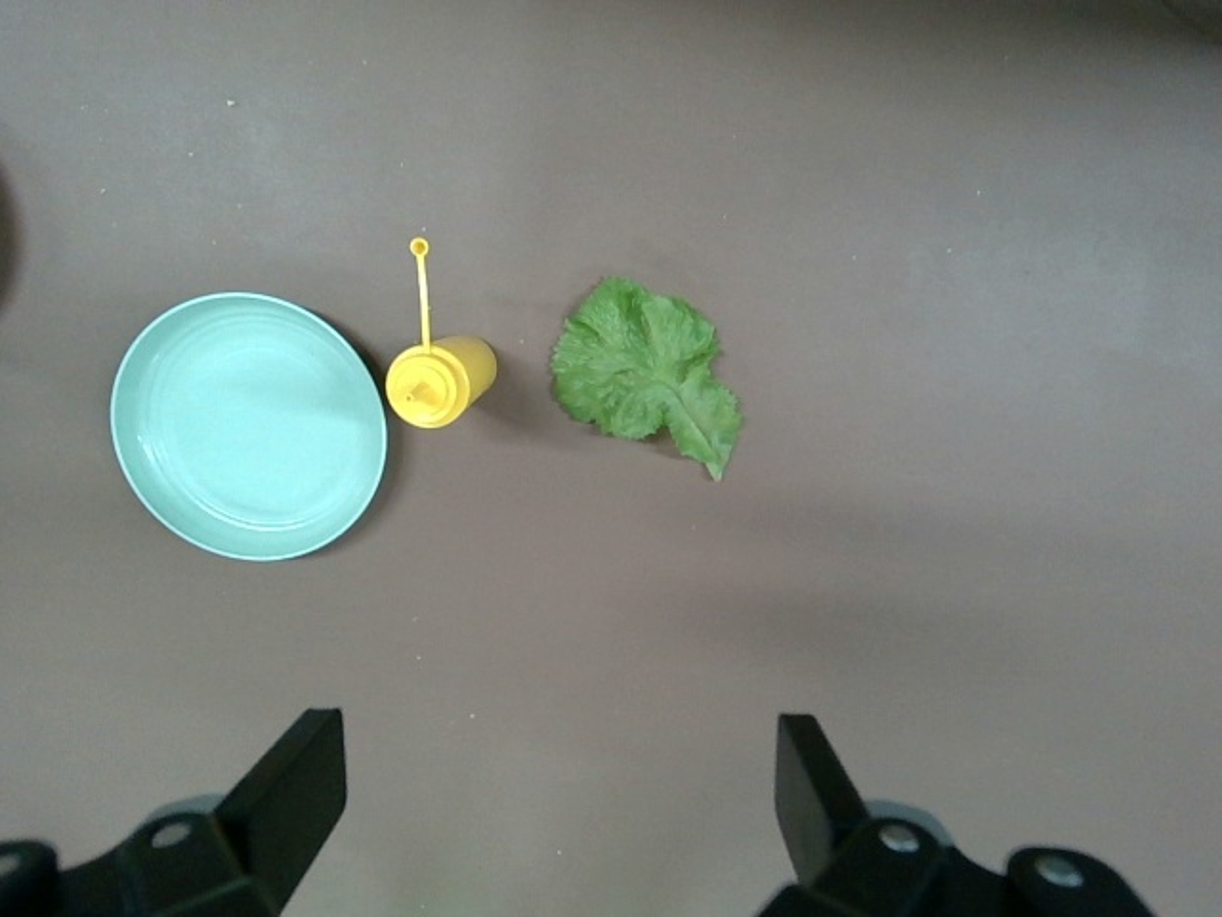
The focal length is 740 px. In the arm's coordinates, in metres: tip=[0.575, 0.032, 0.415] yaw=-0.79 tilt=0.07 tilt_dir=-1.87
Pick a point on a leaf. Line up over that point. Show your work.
Leaf: at (634, 354)
Spot straight below the gripper: (579, 446)
Error right in the image ≈ 0.041 m
Error up in the image ≈ 0.070 m
Image right, in the arm's axes = (cos(yaw), sin(yaw)) = (cos(-0.79), sin(-0.79)) = (0.704, -0.710)
Image up, in the arm's axes = (-sin(yaw), cos(yaw)) = (0.710, 0.704)
Move = error right × image right + error up × image up = 0.041 × (0.704, -0.710) + 0.070 × (0.710, 0.704) = (0.079, 0.020) m
Target = tip + move = (0.575, 0.032) + (0.079, 0.020) = (0.654, 0.052) m
Distance to move = √(0.079² + 0.020²) = 0.081 m
Lined up before moving (within 0.02 m)? 0.081 ≥ 0.02, so no
